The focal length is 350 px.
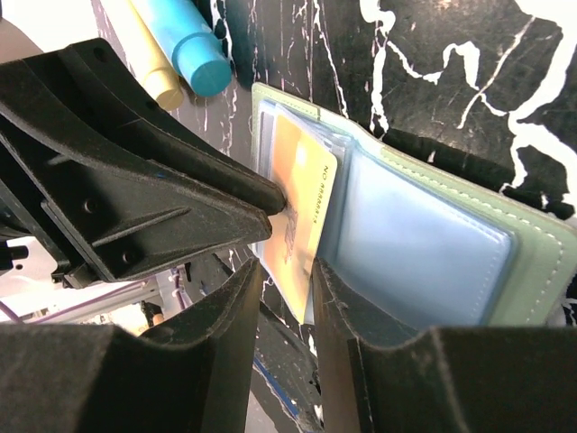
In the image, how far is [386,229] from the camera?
11.7 cm

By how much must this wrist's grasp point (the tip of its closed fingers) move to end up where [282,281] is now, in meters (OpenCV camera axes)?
(-0.002, 0.012, 0.034)

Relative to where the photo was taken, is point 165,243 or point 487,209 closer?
point 487,209

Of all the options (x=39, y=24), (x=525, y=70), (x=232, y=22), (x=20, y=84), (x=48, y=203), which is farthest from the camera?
(x=39, y=24)

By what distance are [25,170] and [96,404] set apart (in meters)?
0.146

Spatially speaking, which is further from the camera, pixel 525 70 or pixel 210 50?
pixel 210 50

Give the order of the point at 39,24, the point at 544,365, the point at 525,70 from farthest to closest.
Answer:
the point at 39,24, the point at 525,70, the point at 544,365

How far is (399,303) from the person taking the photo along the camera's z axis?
0.390 feet

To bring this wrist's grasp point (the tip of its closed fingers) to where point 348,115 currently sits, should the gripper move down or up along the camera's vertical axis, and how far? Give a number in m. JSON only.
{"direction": "up", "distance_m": 0.059}

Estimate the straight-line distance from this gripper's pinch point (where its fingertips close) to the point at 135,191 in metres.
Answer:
0.072

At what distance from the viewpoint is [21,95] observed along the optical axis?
0.130 metres

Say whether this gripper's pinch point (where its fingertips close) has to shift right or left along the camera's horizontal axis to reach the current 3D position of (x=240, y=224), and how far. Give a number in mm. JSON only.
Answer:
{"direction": "left", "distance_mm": 19}

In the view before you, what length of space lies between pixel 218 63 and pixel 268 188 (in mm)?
83

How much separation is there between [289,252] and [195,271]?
299 millimetres

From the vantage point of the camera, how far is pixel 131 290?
0.830 m

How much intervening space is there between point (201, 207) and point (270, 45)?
8.4 cm

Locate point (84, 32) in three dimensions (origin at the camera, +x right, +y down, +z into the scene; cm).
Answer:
(-36.7, -33.7, 62.6)

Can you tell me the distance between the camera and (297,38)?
0.147 m

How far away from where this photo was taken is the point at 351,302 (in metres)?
0.095

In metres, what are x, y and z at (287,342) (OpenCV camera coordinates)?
(-0.001, 0.087, 0.252)

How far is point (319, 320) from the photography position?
0.367 ft

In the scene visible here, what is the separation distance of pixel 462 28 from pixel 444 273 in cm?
6.5

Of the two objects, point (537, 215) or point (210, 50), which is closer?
point (537, 215)

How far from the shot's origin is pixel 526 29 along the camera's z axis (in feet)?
0.255

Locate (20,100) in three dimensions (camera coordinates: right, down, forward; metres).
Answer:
(-0.099, -0.044, 0.128)

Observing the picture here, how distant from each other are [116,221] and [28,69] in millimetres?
68

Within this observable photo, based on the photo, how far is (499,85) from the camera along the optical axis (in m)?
0.085
